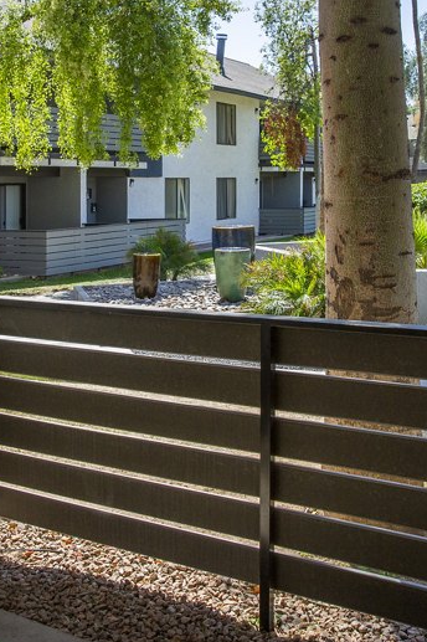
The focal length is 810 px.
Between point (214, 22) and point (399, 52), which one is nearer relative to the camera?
point (399, 52)

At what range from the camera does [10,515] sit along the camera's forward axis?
373 centimetres

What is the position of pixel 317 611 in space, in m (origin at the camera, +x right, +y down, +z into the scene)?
(0.42, 1.18, 3.47)

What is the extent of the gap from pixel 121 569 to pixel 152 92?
1219 cm

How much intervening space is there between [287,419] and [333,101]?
5.05 feet

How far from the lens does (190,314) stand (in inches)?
124

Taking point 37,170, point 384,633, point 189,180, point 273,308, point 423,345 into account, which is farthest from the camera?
point 189,180

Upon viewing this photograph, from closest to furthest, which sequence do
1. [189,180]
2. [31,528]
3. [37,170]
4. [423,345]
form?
[423,345] < [31,528] < [37,170] < [189,180]

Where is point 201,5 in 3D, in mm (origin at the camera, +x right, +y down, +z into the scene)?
(-234, -6479, 16051)

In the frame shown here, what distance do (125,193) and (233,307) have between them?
1196cm

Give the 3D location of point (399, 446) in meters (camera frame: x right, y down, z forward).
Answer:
(0.64, 0.43, 2.88)

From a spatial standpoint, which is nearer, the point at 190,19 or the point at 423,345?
the point at 423,345

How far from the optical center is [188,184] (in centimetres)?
2720

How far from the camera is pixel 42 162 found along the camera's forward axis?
60.6 ft

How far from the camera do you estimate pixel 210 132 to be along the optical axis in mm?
27897

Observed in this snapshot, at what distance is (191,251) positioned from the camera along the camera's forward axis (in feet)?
57.1

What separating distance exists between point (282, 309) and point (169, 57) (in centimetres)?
687

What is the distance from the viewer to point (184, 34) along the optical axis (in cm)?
1511

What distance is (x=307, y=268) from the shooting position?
10.8 meters

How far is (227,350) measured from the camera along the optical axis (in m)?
3.11

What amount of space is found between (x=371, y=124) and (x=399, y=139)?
16 cm

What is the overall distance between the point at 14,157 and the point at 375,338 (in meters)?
15.8

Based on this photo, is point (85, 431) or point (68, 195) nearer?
point (85, 431)
